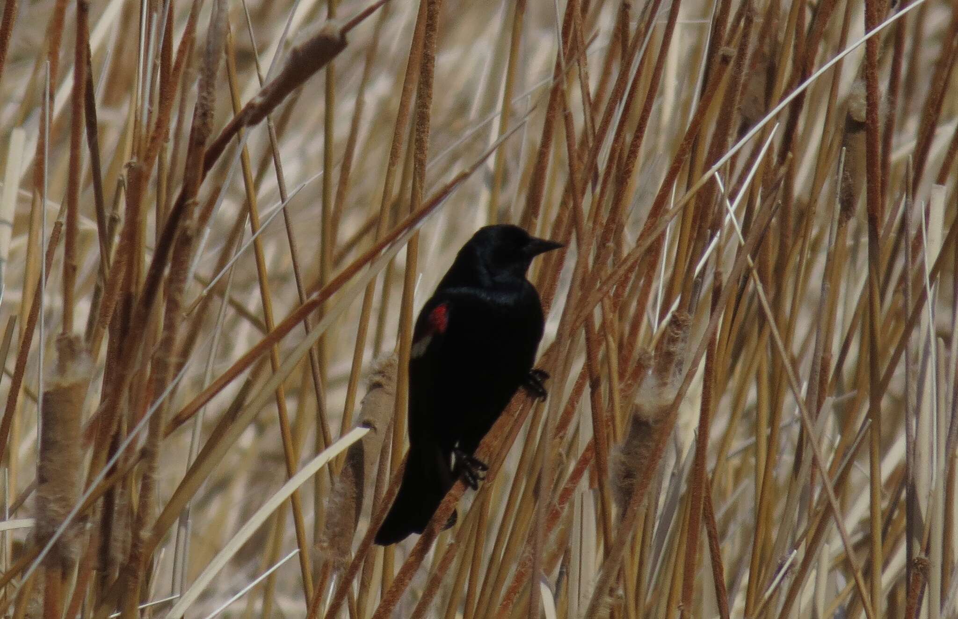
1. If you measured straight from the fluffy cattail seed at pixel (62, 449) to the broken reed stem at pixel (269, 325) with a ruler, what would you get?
It's about 241 mm.
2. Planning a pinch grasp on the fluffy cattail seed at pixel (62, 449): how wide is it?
Around 21 mm, I'd say.
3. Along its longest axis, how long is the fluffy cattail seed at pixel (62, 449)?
Best guess, 116 mm.
